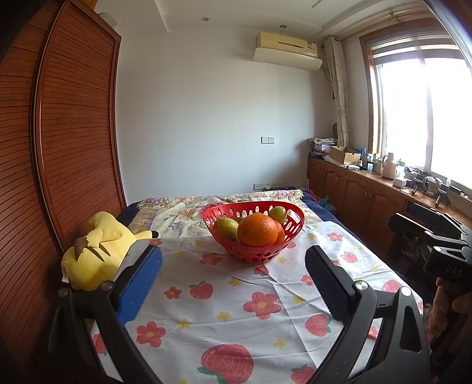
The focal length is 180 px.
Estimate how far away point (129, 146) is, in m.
1.929
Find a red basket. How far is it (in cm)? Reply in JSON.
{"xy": [253, 255], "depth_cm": 35.5}
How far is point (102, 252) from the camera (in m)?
0.503
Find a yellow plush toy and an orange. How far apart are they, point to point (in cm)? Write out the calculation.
Yellow plush toy: pixel (91, 263), depth: about 42.1 cm
Orange: pixel (258, 229), depth: about 32.4 cm
Difference in the image plane: about 53.4 cm
Depth difference = 42.1 - 32.4 = 9.7 cm
Distance = sqrt(difference in the image plane^2 + depth difference^2) = sqrt(53.4^2 + 9.7^2) = 54.3 cm
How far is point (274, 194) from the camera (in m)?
1.532
